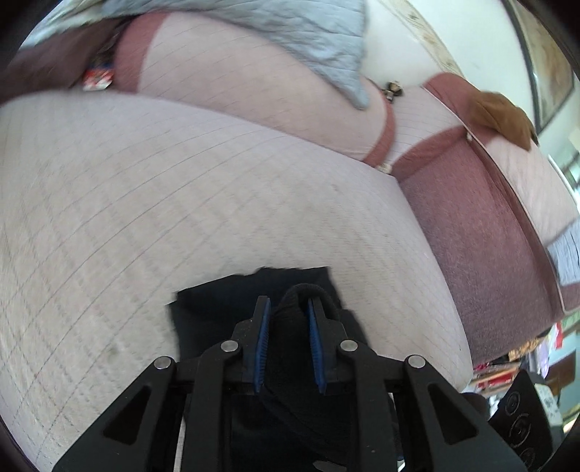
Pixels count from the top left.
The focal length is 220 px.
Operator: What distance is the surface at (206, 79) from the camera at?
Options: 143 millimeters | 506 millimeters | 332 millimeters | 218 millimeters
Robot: 332 millimeters
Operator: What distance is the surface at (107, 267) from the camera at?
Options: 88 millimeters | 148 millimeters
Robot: 148 millimeters
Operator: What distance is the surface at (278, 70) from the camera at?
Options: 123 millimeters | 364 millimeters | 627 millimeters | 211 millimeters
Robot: 364 millimeters
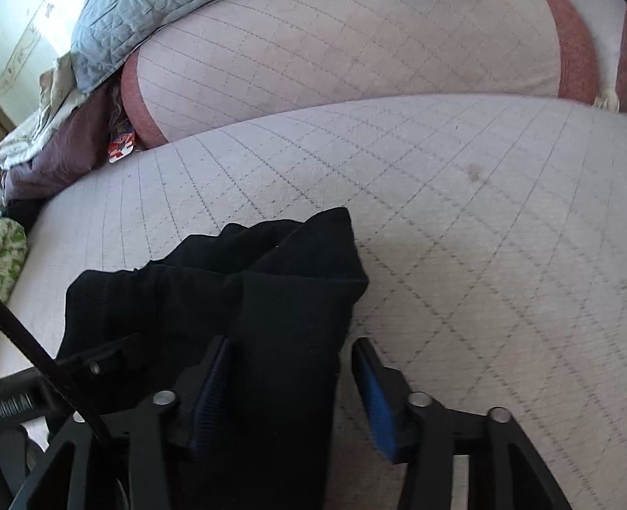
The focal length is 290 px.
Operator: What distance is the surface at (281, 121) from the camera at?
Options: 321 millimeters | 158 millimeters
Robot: 321 millimeters
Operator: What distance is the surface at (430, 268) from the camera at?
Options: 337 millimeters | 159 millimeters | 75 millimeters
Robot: 159 millimeters
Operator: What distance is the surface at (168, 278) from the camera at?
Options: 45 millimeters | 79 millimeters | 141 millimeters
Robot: 141 millimeters
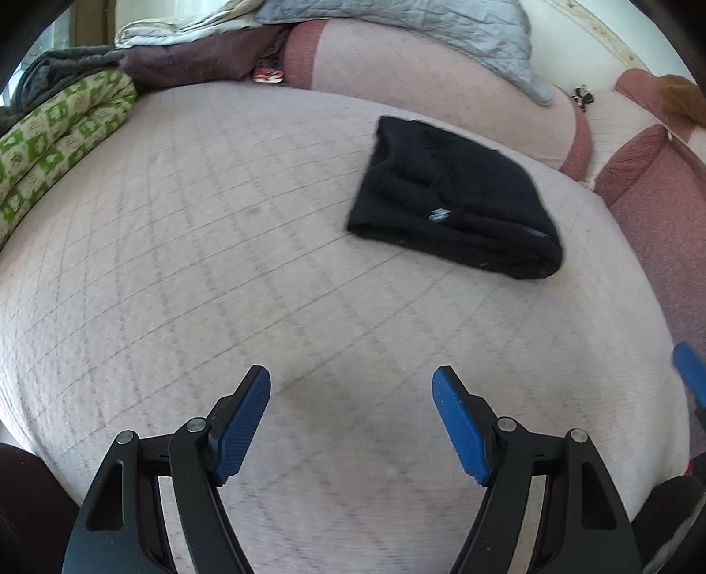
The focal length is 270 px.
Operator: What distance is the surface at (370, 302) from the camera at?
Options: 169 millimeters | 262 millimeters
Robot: 169 millimeters
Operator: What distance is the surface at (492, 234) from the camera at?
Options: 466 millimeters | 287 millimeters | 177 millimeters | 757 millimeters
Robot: 177 millimeters
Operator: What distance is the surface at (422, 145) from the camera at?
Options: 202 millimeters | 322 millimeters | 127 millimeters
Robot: 202 millimeters
